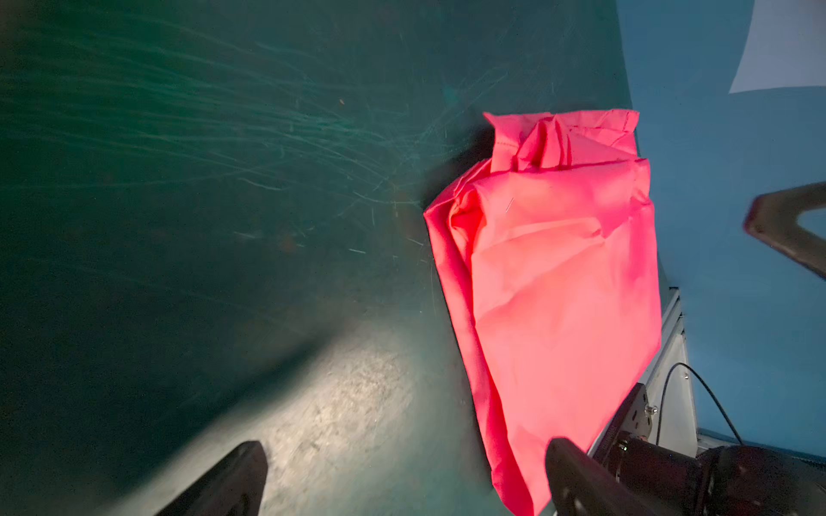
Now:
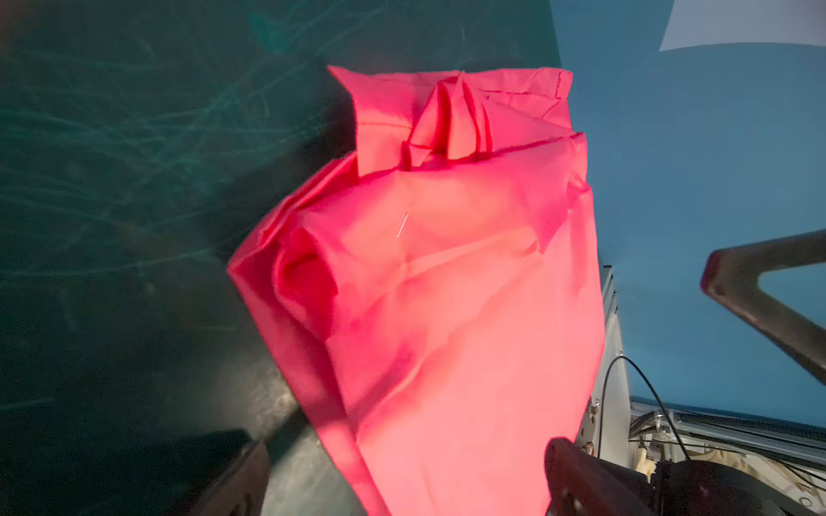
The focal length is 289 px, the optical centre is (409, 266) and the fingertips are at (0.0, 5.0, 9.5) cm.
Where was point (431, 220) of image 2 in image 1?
[528, 204]
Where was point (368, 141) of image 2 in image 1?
[497, 153]
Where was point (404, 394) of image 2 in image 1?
[504, 309]
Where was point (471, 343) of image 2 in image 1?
[548, 289]
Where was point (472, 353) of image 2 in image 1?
[545, 298]
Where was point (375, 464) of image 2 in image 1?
[484, 353]
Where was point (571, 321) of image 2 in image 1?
[627, 302]
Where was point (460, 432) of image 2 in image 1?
[534, 353]
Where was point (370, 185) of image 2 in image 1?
[497, 177]
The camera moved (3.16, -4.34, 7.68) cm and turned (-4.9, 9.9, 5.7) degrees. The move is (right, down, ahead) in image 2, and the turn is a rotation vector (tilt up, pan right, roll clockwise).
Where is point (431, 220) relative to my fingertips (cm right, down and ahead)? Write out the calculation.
In image 1: (528, 204)
Lens distortion: small
With the camera's turn undone = (528, 204) rotated by (4.9, -9.9, -5.7) degrees = (467, 173)
Shift in y = 173 - 220 = -47 px
Pixels from centre = 173 - 266 = -93 px
Depth = (focal length * move down - pixels from centre * move ahead) / shift = (289 * (-4.34) - (-93) * 7.68) / (-47) = (-1254.26 - (-714.24)) / (-47) = -540.02 / (-47) = 11.5 cm
Right of the camera = (x - centre x) * depth / focal length = (431 - 409) * 11.5 / 289 = 0.9 cm
Down from the camera = (y - centre y) * depth / focal length = (220 - 266) * 11.5 / 289 = -1.8 cm
From the fingertips = (right, down, depth) - fingertips = (0.9, -1.8, 11.5) - (0.0, 5.0, 9.5) = (0.9, -6.8, 2.0) cm
Is that point where the fingertips would close? no
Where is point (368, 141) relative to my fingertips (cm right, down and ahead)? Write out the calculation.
In image 1: (497, 153)
Lens distortion: small
With the camera's turn undone = (497, 153) rotated by (4.9, -9.9, -5.7) degrees = (434, 122)
Shift in x = 434 - 368 = 66 px
Pixels from centre = 434 - 409 = 25 px
Depth = (focal length * move right - pixels from centre * move ahead) / shift = (289 * 3.16 - 25 * 7.68) / 66 = (913.24 - 192) / 66 = 721.24 / 66 = 10.9 cm
Right of the camera ≈ -1.6 cm
Down from the camera ≈ -4.4 cm
From the fingertips = (right, down, depth) - fingertips = (-1.6, -4.4, 10.9) - (0.0, 5.0, 9.5) = (-1.6, -9.4, 1.4) cm
Is that point where the fingertips would close? no
